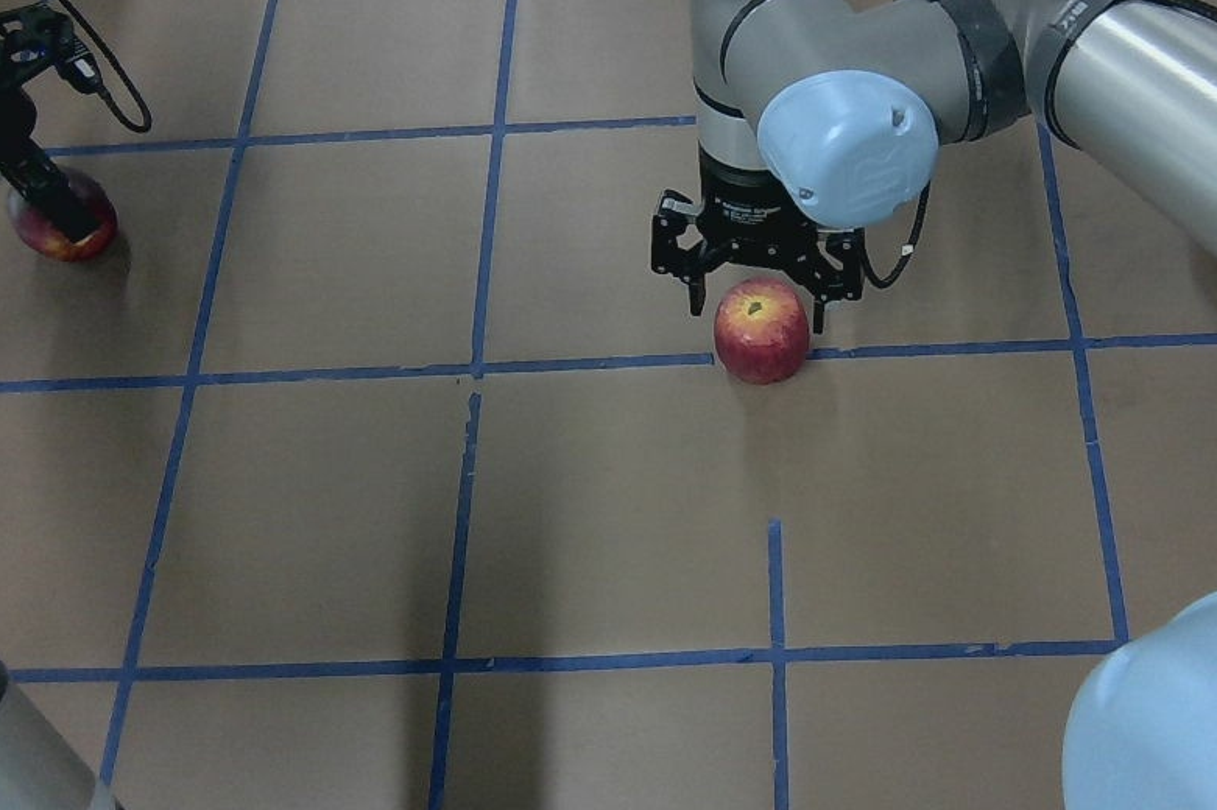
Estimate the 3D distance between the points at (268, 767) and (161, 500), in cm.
23.6
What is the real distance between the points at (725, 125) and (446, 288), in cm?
39.1
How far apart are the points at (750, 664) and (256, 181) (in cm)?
62.3
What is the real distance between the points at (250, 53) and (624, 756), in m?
0.75
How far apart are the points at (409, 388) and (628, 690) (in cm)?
31.2
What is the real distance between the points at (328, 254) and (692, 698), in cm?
49.9
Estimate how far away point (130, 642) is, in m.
0.82
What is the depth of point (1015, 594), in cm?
79.7
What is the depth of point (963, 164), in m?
0.95
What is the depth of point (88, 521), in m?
0.86
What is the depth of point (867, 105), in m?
0.49
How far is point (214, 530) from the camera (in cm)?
84.9
